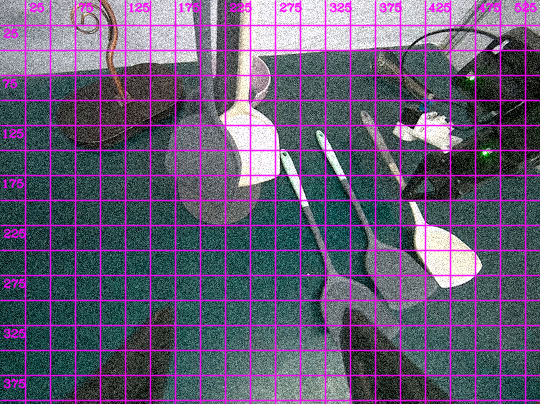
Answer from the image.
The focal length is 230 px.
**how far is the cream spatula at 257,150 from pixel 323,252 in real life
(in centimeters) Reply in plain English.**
Measured point to point, pixel 323,252 and the cream spatula at 257,150 are 19.6 centimeters apart.

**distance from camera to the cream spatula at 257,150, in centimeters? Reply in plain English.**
In this image, the depth of the cream spatula at 257,150 is roughly 25.7 centimeters.

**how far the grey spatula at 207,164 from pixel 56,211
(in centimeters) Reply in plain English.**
distance from the grey spatula at 207,164 to pixel 56,211 is roughly 26.3 centimeters

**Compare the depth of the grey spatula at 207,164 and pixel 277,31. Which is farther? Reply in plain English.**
Seen from the camera, of the grey spatula at 207,164 and pixel 277,31 the further one is pixel 277,31.

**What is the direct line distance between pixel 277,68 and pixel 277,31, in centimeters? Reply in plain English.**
The estimated distance from pixel 277,31 to pixel 277,68 is 7.3 centimeters.

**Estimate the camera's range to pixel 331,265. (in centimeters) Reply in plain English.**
The depth of pixel 331,265 is 36.1 centimeters.

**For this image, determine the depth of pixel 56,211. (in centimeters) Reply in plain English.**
The distance between the lens and pixel 56,211 is 31.5 centimeters.

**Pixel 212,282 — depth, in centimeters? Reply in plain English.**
The estimated depth of pixel 212,282 from the camera is 32.5 centimeters.

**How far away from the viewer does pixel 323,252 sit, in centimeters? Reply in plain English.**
The range from the camera to pixel 323,252 is 36.7 centimeters.

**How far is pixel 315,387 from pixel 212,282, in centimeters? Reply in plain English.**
Between pixel 315,387 and pixel 212,282, the distance is 18.6 centimeters.

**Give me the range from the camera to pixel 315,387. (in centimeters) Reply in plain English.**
From the lens, pixel 315,387 is about 30.6 centimeters away.

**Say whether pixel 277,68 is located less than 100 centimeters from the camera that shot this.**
Yes

